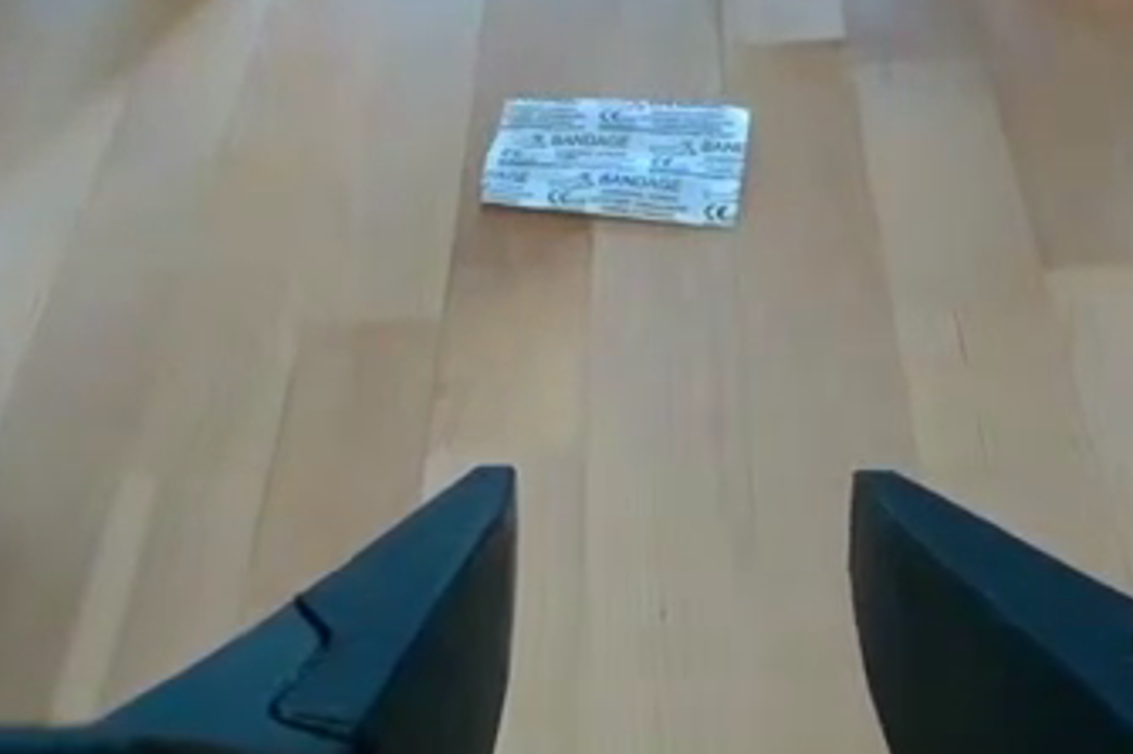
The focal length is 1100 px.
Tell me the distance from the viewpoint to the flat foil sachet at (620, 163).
38.3 cm, roughly.
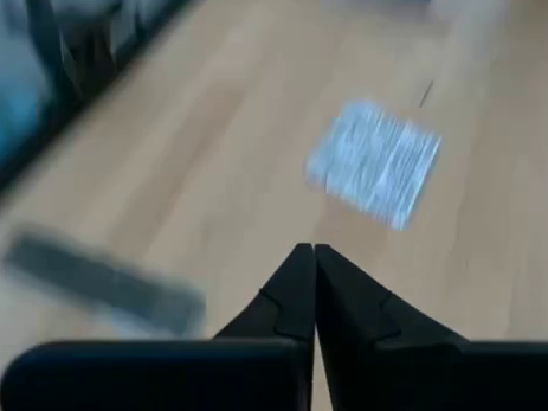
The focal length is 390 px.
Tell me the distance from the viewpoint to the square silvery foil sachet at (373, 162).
29.8 cm, roughly.
